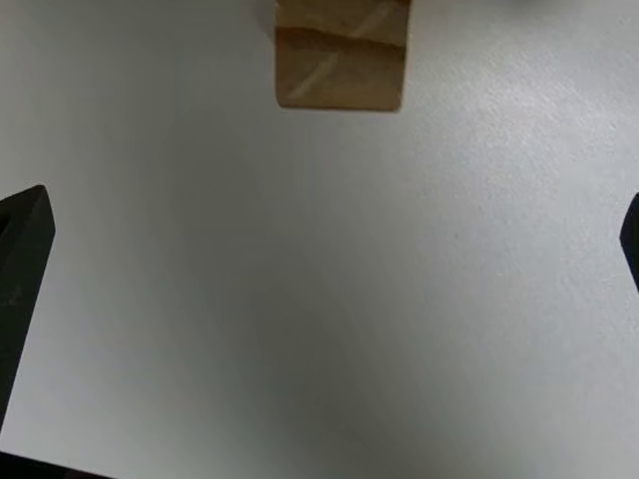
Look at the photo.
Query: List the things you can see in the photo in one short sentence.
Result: A brown wooden-looking block and two dark gripper fingers are in view over a pale grey surface.
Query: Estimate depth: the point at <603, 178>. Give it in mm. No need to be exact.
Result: approximately 187 mm
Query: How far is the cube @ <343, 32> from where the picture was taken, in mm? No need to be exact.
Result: approximately 136 mm
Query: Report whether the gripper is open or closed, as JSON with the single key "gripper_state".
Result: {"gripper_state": "open"}
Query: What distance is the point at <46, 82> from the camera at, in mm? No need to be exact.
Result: approximately 177 mm
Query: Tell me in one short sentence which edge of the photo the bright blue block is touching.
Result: The block touching the top edge is brown, not bright blue.
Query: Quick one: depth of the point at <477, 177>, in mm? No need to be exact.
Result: approximately 187 mm
